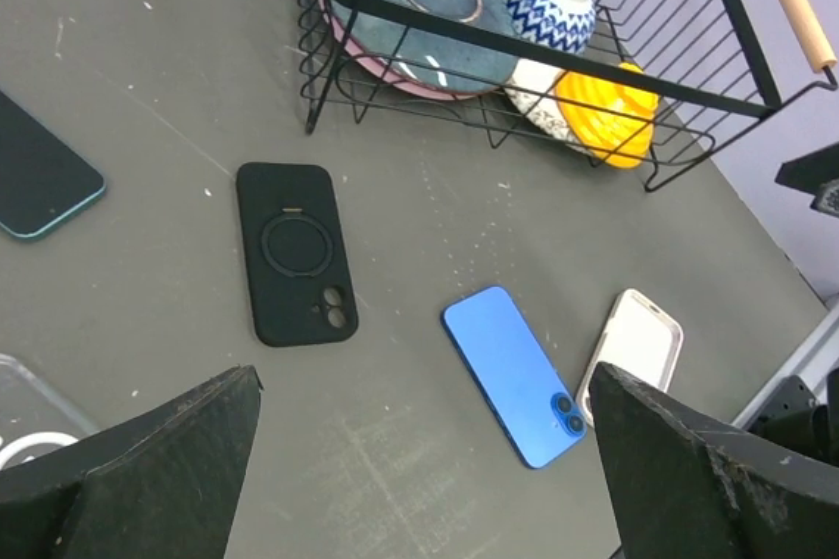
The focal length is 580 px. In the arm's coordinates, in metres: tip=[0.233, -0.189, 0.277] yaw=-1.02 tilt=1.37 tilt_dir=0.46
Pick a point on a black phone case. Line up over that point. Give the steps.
Black phone case: at (295, 246)
Where the gripper would land: (270, 512)
Offset right in the picture ≈ -0.007 m, ignoring height (the point only appears right of the landing spot because of the viewpoint)
Offset up in the picture ≈ 0.190 m
Picture right, in the arm's axes = (cos(yaw), sin(yaw)) = (cos(-1.02), sin(-1.02)) = (0.523, -0.852)
Picture up, in the arm's axes = (-sin(yaw), cos(yaw)) = (0.852, 0.523)
Move = offset right · picture right + offset up · picture up = -0.007 · (0.523, -0.852) + 0.190 · (0.852, 0.523) = (0.158, 0.105) m
Target = tip + move = (0.233, -0.189) + (0.158, 0.105) = (0.391, -0.084) m
Distance to move = √(0.158² + 0.105²) = 0.190 m
Lined up to begin with (within 0.02 m)? 0.190 ≥ 0.02, so no
